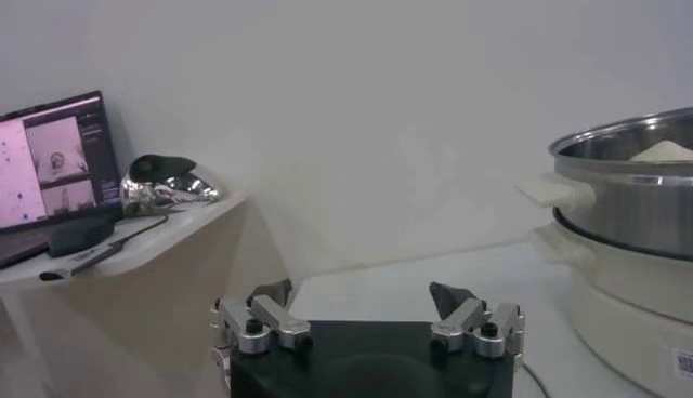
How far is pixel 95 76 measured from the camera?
0.691m

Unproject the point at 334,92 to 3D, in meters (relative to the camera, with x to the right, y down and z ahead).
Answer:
(-0.026, -0.197, 0.649)

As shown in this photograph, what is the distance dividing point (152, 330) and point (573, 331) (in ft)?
2.712

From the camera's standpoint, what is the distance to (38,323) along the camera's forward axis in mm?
835

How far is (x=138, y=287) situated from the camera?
785 mm

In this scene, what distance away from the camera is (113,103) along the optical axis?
70.0cm

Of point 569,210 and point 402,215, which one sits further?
point 402,215

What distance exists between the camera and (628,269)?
29.1cm

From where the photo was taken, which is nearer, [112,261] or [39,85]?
[112,261]

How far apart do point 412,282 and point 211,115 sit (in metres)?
0.487

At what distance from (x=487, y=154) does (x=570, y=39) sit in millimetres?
225

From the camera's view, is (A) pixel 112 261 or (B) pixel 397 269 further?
(B) pixel 397 269

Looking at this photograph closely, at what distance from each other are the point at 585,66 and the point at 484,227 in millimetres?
320

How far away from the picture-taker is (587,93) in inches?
23.69

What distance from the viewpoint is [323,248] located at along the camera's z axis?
719 mm

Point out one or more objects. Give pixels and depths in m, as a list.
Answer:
- laptop screen (54, 157): 0.702 m

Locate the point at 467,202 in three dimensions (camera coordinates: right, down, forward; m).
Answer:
(0.223, 0.004, 0.667)

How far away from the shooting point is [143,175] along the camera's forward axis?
0.639m
